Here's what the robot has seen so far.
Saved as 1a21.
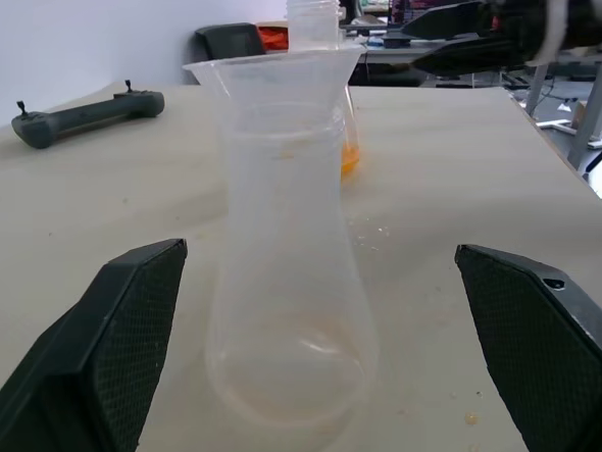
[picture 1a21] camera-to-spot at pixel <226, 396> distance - 0.191 m
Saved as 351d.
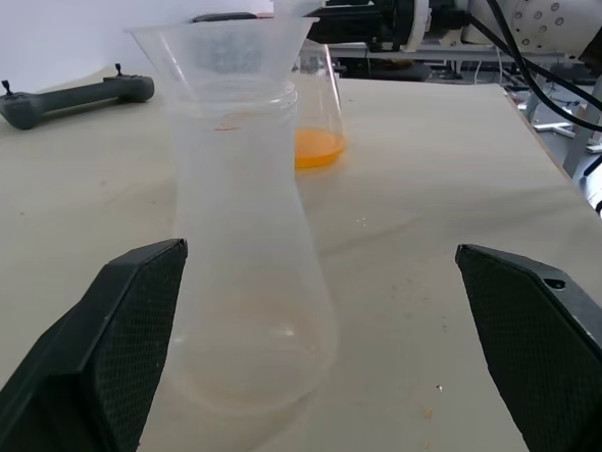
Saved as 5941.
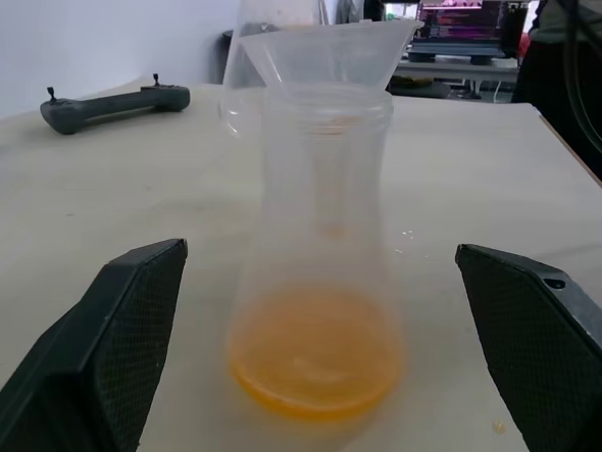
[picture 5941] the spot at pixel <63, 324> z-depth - 0.062 m
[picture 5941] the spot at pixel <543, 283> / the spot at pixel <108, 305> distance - 0.076 m
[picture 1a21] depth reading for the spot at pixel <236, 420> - 0.179 m
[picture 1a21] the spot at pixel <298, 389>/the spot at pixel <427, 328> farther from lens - the spot at pixel <427, 328>
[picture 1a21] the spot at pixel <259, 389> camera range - 0.194 m
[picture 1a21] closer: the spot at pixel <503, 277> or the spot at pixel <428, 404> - the spot at pixel <503, 277>
